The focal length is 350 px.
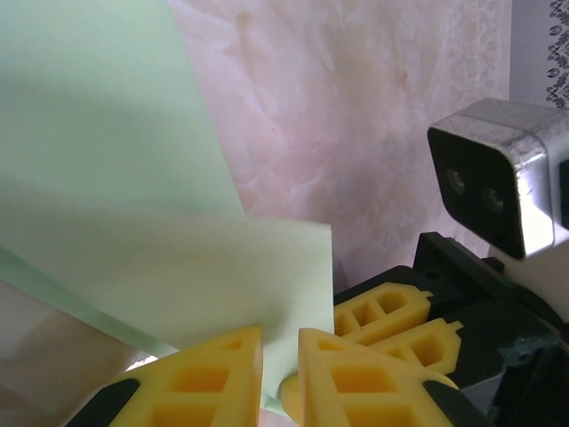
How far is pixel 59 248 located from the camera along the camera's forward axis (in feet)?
0.254

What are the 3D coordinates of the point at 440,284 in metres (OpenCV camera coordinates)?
(0.059, 0.025, 0.127)

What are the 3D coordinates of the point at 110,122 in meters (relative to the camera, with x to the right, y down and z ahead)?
(-0.041, -0.023, 0.085)

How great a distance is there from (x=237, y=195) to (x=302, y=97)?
2.05 inches

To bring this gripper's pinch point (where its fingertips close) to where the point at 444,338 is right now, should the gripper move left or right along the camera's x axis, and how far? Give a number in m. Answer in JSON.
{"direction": "right", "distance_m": 0.047}

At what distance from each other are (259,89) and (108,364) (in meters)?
0.096

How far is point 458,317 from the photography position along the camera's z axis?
108 mm

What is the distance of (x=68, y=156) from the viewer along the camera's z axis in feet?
0.258

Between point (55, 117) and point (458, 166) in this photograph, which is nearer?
point (55, 117)

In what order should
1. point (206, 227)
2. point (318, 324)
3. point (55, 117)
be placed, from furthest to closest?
1. point (318, 324)
2. point (206, 227)
3. point (55, 117)

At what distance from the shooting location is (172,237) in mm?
92

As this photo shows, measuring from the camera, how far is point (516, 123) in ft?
0.279

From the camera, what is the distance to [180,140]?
100mm

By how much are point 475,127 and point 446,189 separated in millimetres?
31

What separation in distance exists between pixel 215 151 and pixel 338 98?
77 mm

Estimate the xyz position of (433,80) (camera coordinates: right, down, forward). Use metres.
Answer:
(0.113, -0.099, 0.253)

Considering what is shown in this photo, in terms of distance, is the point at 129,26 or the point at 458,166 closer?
the point at 129,26

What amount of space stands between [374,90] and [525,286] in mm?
118

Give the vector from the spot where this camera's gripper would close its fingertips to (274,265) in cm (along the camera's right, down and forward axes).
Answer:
(-0.2, -2.0, 1.2)

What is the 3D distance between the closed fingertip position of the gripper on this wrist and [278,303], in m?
0.016

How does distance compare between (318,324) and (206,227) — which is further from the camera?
(318,324)

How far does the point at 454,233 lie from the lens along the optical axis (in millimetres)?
316

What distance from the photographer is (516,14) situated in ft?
1.609

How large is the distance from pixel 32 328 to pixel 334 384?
0.065 metres

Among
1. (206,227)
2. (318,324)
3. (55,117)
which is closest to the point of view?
(55,117)

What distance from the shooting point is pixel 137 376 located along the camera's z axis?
0.065 meters

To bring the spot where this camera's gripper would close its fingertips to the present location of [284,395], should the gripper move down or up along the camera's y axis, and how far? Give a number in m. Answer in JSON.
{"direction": "down", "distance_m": 0.023}
